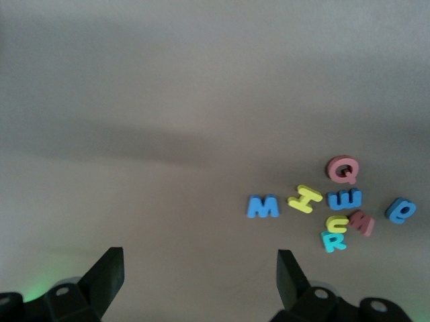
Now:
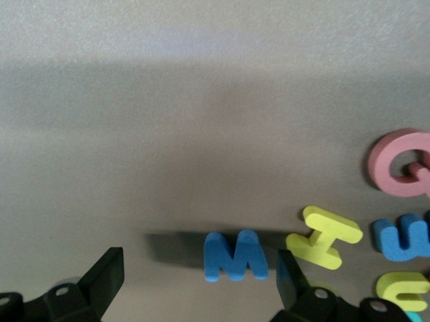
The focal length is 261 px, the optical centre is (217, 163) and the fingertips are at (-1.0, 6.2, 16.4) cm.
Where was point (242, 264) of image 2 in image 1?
[267, 210]
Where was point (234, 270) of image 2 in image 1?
[263, 212]
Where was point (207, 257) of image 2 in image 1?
[251, 206]
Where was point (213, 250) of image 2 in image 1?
[254, 203]
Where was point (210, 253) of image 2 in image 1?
[252, 205]
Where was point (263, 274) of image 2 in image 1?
[276, 214]
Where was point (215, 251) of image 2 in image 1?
[254, 204]
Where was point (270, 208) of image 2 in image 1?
[283, 185]
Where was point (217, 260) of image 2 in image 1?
[255, 207]
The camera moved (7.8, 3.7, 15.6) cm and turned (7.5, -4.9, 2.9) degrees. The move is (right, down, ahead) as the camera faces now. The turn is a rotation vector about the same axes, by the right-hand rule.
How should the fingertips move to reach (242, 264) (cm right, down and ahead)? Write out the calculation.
Match in image 1: (267, 210)
Lens distortion: small
Without the rotation = (267, 210) rotated by (-7.5, 4.9, -2.9) degrees = (296, 244)
Parallax in x = 296 − 242 = 54 px
Pixels from centre = 296 − 217 = 79 px
Depth = (focal length × move right − pixels from centre × move ahead) ÷ parallax = (261 × 7.8 − 79 × 15.6) ÷ 54 = (2035.8 − 1232.4) ÷ 54 = 803.4 ÷ 54 = 14.9 cm
Right of the camera = (x − centre x) × depth ÷ focal length = (242 − 217) × 14.9 ÷ 261 = 1.4 cm
Down from the camera = (y − centre y) × depth ÷ focal length = (264 − 163) × 14.9 ÷ 261 = 5.8 cm
Offset = (right, down, depth) − fingertips = (1.4, 5.8, 14.9) − (-1.0, 6.2, 16.4) = (2.4, -0.4, -1.5) cm
Would closing now pinch that exact spot? maybe
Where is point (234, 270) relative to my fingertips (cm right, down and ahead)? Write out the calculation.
Match in image 1: (263, 212)
Lens distortion: small
Without the rotation = (263, 212) rotated by (-7.5, 4.9, -2.9) degrees = (292, 247)
Parallax in x = 292 − 234 = 58 px
Pixels from centre = 292 − 217 = 75 px
Depth = (focal length × move right − pixels from centre × move ahead) ÷ parallax = (261 × 7.8 − 75 × 15.6) ÷ 58 = (2035.8 − 1170) ÷ 58 = 865.8 ÷ 58 = 14.9 cm
Right of the camera = (x − centre x) × depth ÷ focal length = (234 − 217) × 14.9 ÷ 261 = 1.0 cm
Down from the camera = (y − centre y) × depth ÷ focal length = (270 − 163) × 14.9 ÷ 261 = 6.1 cm
Offset = (right, down, depth) − fingertips = (1.0, 6.1, 14.9) − (-1.0, 6.2, 16.4) = (2.0, -0.1, -1.5) cm
Would closing now pinch that exact spot? maybe
